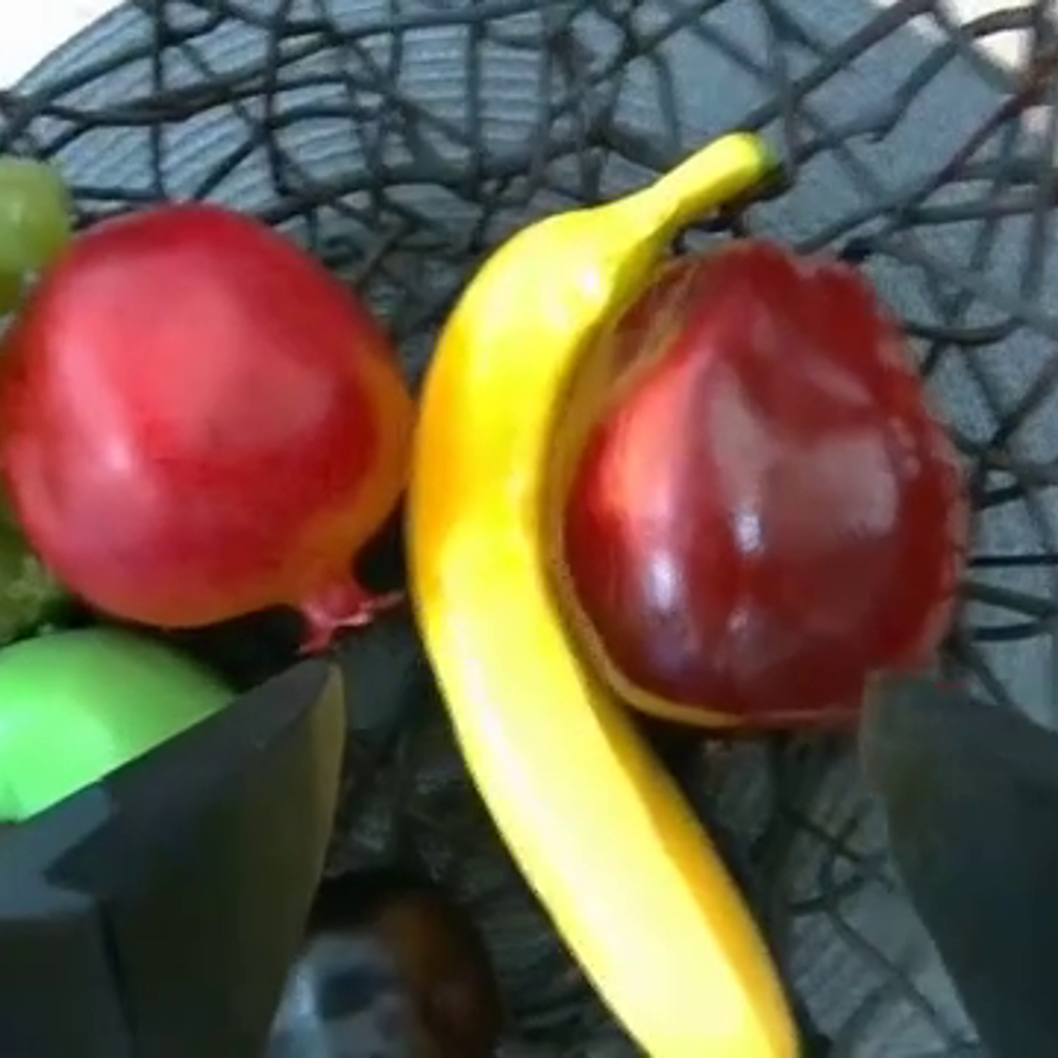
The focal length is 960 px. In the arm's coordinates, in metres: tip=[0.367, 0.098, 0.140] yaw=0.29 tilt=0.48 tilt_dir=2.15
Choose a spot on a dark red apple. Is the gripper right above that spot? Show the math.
Dark red apple: at (762, 504)
Spot straight below the gripper: (628, 684)
Offset right in the picture ≈ 0.023 m
Offset up in the picture ≈ 0.029 m
Picture right, in the arm's axes = (cos(yaw), sin(yaw)) = (cos(0.29), sin(0.29)) = (0.958, 0.286)
Picture up, in the arm's axes = (-sin(yaw), cos(yaw)) = (-0.286, 0.958)
Move = offset right * picture right + offset up * picture up = 0.023 * (0.958, 0.286) + 0.029 * (-0.286, 0.958) = (0.014, 0.034) m
New position = tip + move = (0.367, 0.098) + (0.014, 0.034) = (0.381, 0.132) m
Distance to move = sqrt(0.014^2 + 0.034^2) = 0.037 m
Lined up (within 0.02 m)? 0.037 >= 0.02, so no
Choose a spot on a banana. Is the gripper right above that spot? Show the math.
Banana: at (592, 818)
Spot straight below the gripper: (628, 684)
Offset right in the picture ≈ -0.008 m
Offset up in the picture ≈ -0.026 m
Picture right, in the arm's axes = (cos(yaw), sin(yaw)) = (cos(0.29), sin(0.29)) = (0.958, 0.286)
Picture up, in the arm's axes = (-sin(yaw), cos(yaw)) = (-0.286, 0.958)
Move = offset right * picture right + offset up * picture up = -0.008 * (0.958, 0.286) + (-0.026) * (-0.286, 0.958) = (0.000, -0.027) m
New position = tip + move = (0.367, 0.098) + (0.000, -0.027) = (0.367, 0.071) m
Distance to move = sqrt(0.000^2 + (-0.027)^2) = 0.027 m
Lined up (within 0.02 m)? 0.027 >= 0.02, so no
